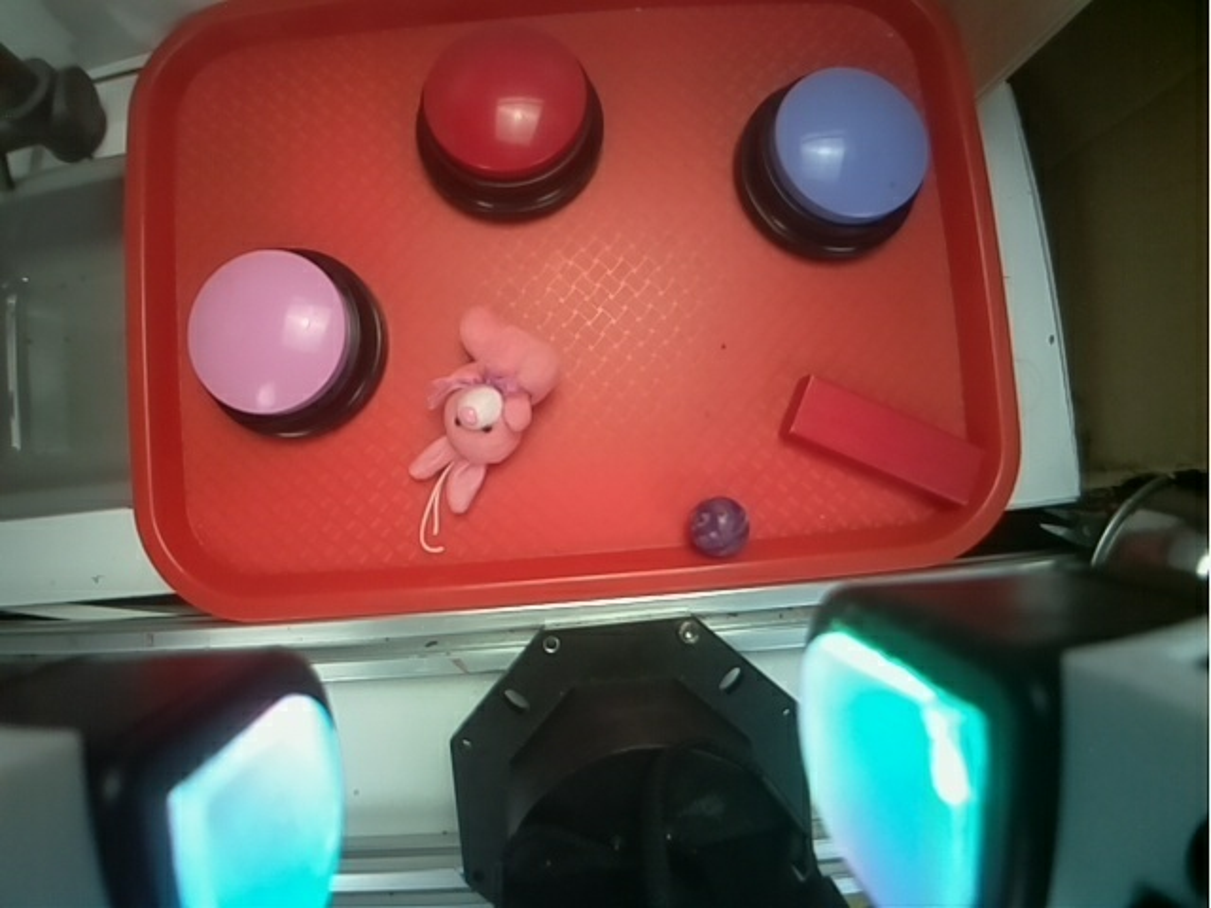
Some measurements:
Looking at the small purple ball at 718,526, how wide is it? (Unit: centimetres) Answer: 2.7 centimetres
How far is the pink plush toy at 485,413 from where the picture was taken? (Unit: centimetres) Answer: 25.3 centimetres
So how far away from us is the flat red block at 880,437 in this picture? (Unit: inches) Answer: 11.0 inches
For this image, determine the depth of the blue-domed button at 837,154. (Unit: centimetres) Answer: 25.9 centimetres
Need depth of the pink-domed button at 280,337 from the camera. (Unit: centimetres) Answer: 25.6 centimetres
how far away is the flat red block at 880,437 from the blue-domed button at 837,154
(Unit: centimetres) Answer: 12.5 centimetres
